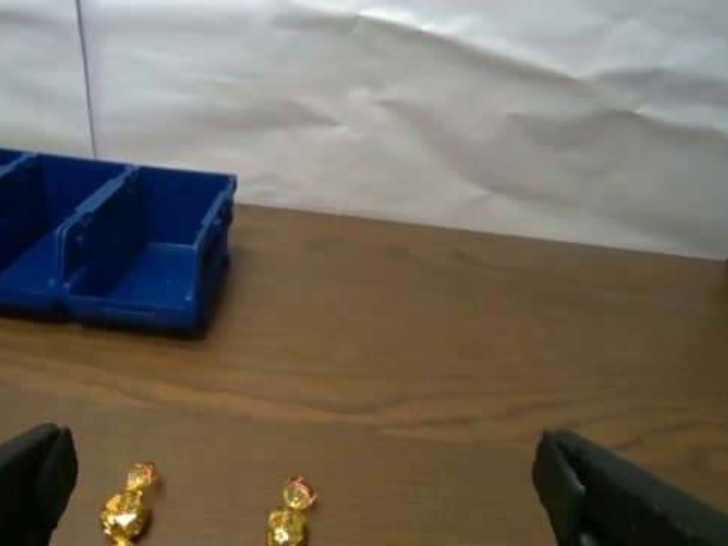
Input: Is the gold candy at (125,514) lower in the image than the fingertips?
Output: yes
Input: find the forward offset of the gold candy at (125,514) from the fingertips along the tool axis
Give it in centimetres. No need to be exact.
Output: 9
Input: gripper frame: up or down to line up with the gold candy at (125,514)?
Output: down
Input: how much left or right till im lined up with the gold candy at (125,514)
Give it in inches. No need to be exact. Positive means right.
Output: -4
